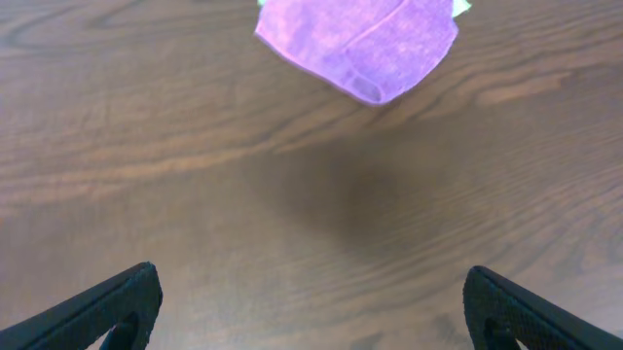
What's the lateral misalignment of the purple cloth seen at (371,44) relative to the jaws?
(A) right 7.0cm
(B) left 7.0cm
A
How far must I push the gripper forward so the fingertips line up with the purple cloth seen at (371,44)?
(A) 3.3cm
(B) 7.1cm
(C) 15.0cm
(D) 31.9cm
D
Please report the up or down distance, in the wrist camera image, between the gripper's pointing line and the purple cloth seen at (371,44).
(A) up 5.7cm
(B) down 5.7cm
A
